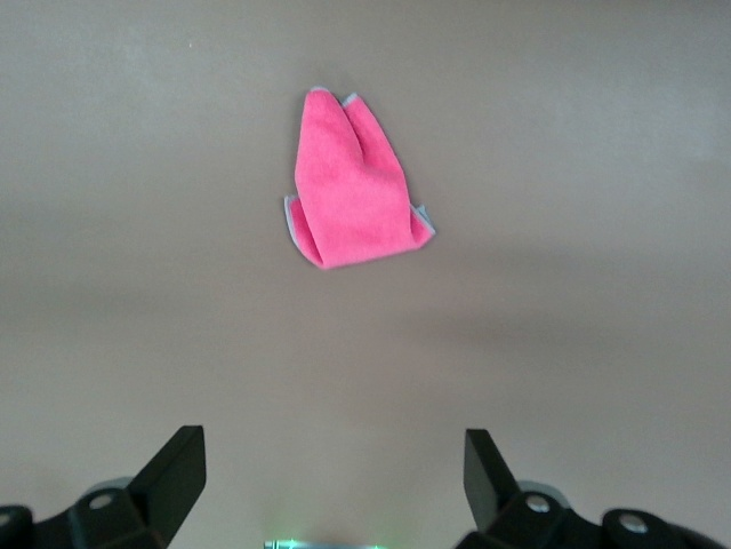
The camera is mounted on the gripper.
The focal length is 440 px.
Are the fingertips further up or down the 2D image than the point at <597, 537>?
Up.

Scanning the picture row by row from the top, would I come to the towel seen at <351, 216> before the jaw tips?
Yes.

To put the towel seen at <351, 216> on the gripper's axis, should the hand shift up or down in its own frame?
Up.

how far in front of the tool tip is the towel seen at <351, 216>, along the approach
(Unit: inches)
14.4 inches.

